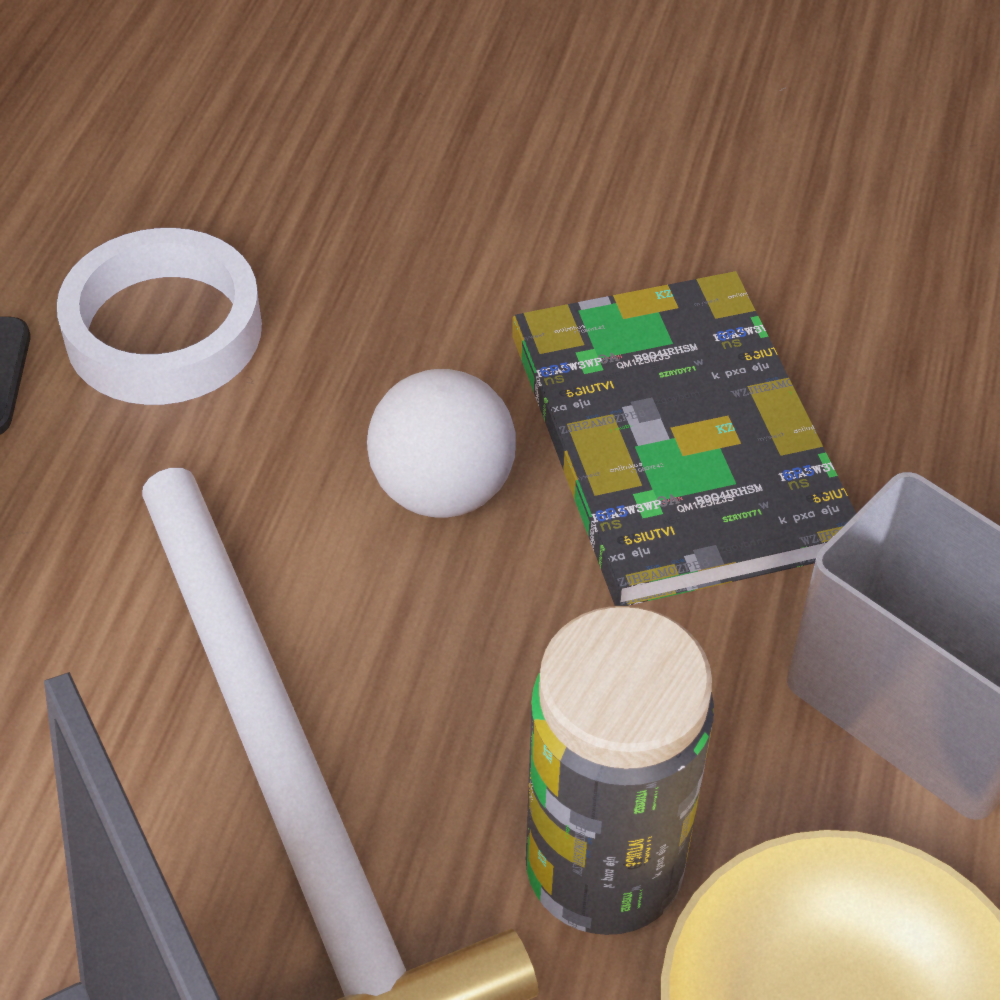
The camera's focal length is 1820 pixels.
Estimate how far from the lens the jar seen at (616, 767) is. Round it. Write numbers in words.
sixty-one centimetres
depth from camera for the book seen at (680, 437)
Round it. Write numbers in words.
eighty-five centimetres
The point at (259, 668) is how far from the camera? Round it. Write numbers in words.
seventy-six centimetres
